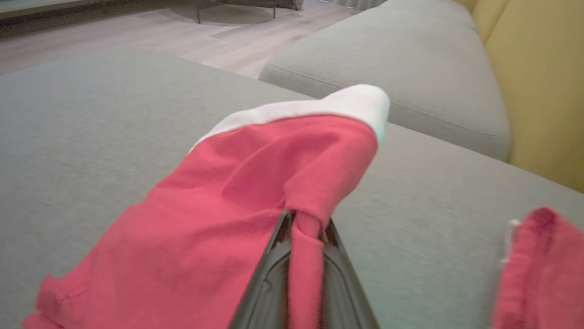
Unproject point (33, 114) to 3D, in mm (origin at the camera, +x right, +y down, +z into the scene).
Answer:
(-282, -54, 273)

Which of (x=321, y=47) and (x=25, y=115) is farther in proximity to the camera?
(x=321, y=47)

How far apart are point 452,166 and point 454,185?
3.9 centimetres

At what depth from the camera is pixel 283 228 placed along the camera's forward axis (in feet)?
0.28

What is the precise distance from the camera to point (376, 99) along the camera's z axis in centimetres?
11.4

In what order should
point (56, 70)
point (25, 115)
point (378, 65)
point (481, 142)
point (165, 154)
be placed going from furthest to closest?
point (378, 65)
point (481, 142)
point (56, 70)
point (25, 115)
point (165, 154)

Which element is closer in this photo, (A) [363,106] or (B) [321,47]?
(A) [363,106]

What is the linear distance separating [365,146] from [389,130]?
0.24 meters

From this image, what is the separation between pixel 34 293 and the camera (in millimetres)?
139

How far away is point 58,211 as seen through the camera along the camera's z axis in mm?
181

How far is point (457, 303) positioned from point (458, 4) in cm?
247.3

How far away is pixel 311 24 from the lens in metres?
2.35

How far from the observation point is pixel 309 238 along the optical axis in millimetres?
75

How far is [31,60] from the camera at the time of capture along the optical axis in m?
1.27

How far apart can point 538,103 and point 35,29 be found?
2521mm

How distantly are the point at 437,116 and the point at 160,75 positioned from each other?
471 mm

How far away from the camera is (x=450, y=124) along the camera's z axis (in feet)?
1.49

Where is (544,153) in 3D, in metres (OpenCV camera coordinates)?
(0.432, -0.021, 0.397)

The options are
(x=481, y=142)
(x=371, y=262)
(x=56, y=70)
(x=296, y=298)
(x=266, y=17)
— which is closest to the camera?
(x=296, y=298)

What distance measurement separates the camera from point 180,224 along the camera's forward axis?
115 millimetres

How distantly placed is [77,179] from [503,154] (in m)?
0.64

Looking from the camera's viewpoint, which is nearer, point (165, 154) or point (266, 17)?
point (165, 154)

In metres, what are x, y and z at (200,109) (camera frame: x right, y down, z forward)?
(-0.107, -0.064, 0.301)
